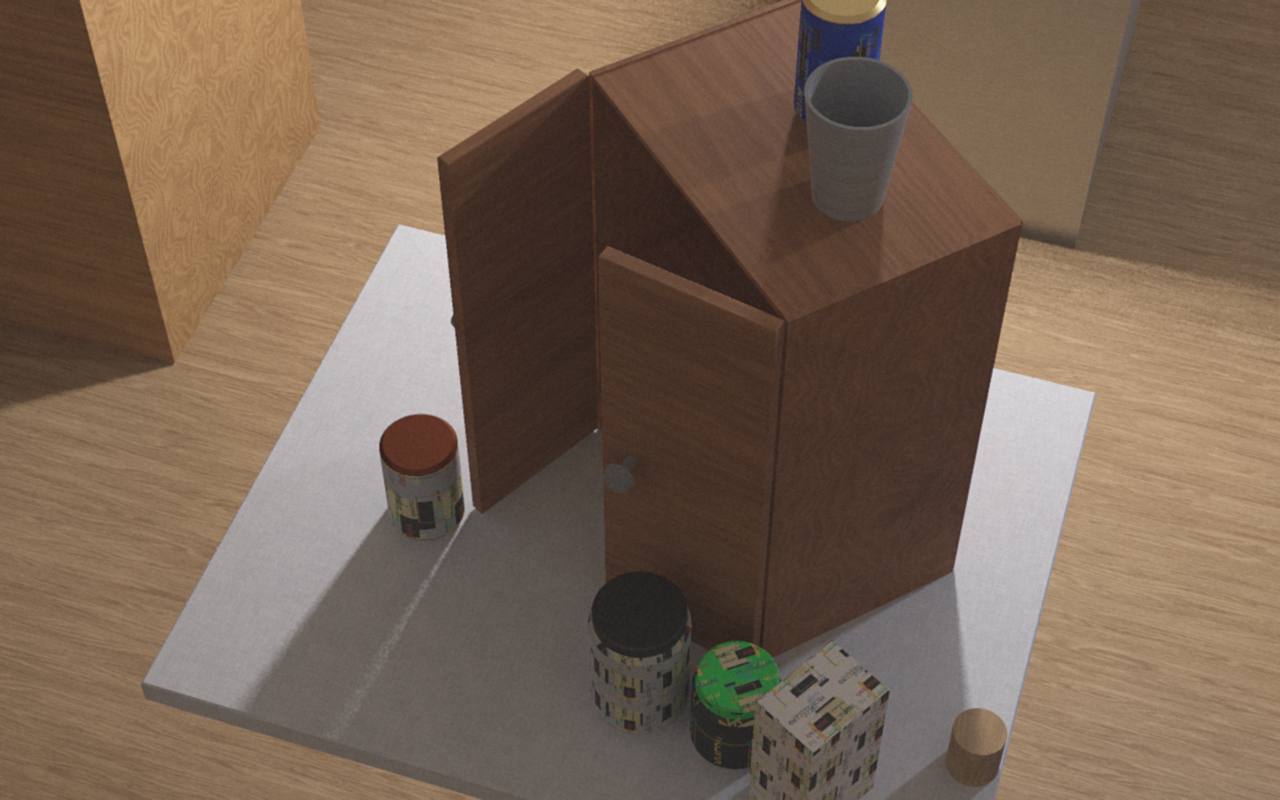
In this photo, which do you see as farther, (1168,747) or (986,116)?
(986,116)

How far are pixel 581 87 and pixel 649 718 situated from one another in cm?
55.7

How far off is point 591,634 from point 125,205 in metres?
1.217

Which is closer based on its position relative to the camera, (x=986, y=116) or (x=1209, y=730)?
(x=1209, y=730)

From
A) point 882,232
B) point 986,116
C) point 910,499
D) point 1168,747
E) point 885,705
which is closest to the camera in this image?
point 882,232

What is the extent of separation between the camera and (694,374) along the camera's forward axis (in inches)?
65.52

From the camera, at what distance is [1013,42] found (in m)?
2.887

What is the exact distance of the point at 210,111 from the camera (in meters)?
2.905

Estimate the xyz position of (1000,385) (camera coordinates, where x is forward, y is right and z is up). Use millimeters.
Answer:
(2156, 368, 15)

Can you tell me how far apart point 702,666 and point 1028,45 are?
1.362 m

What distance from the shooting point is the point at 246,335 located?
3.033 metres

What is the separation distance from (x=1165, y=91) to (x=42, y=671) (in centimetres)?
192.6

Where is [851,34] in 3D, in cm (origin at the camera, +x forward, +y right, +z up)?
(162.7, 16.3, 28.2)

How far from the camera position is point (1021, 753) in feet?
8.516

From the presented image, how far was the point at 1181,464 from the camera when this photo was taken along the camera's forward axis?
113.47 inches

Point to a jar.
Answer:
(639, 652)

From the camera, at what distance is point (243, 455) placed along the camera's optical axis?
2.893 meters

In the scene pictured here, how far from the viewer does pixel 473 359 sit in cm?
187.9
